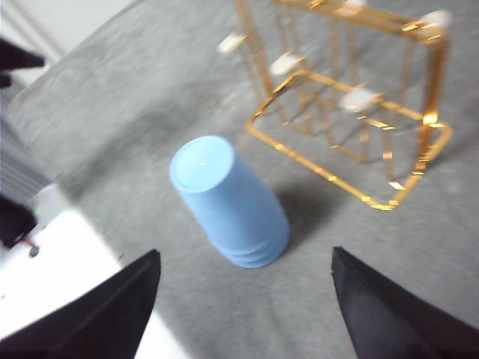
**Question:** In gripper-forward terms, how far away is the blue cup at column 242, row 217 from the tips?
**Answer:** 165 millimetres

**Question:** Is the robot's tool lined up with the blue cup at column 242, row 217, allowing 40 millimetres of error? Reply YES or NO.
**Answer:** NO

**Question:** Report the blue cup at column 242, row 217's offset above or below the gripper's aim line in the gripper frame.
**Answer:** down 70 millimetres

